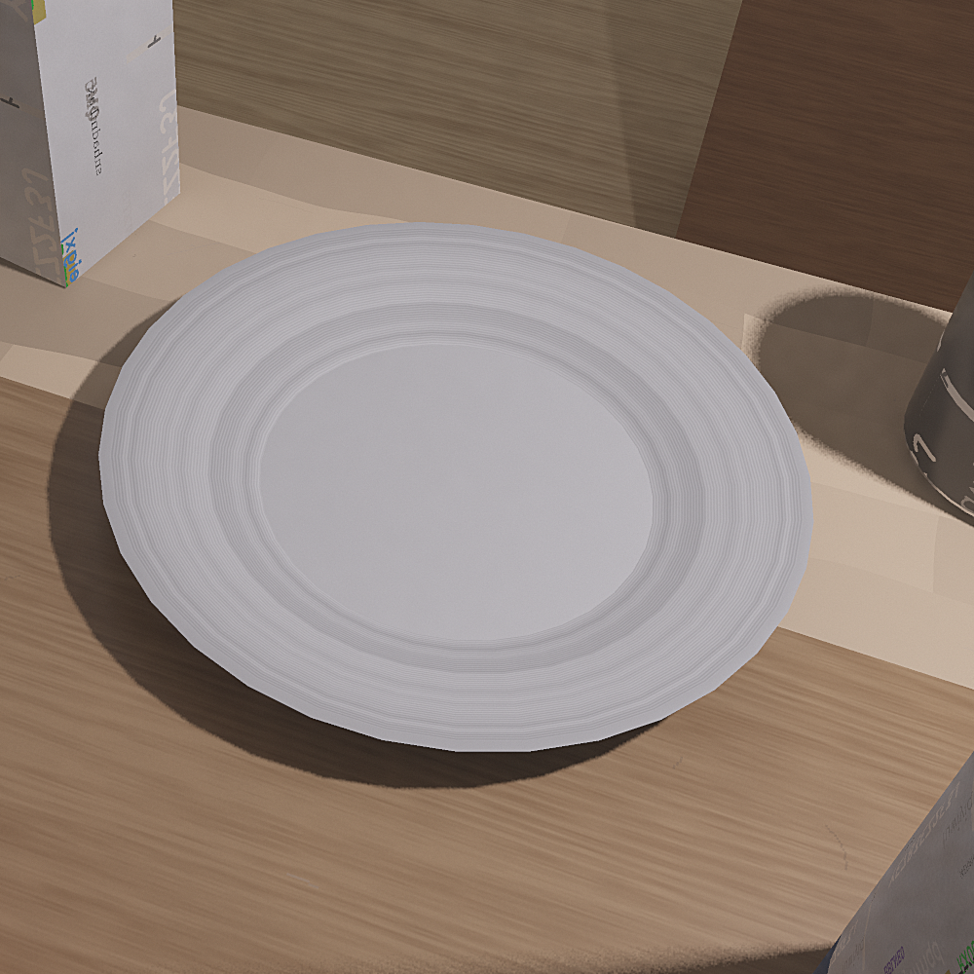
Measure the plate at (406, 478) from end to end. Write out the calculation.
Actual size: about 20.3 cm
Opposite edges: (102, 432), (810, 541)
Size in pixels = sqrt((810 - 102)^2 + (541 - 432)^2) = 716 px
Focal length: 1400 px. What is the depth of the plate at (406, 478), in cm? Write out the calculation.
Distance from the camera = focal length * actual size / size in pixels = 1400 * 20.3 / 716 = 39.7 cm
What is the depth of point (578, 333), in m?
0.463
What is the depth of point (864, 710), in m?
0.388
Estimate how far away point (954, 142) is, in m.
1.442
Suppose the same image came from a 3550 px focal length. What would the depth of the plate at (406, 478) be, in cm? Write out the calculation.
Distance from the camera = focal length * actual size / size in pixels = 3550 * 20.3 / 716 = 100.6 cm
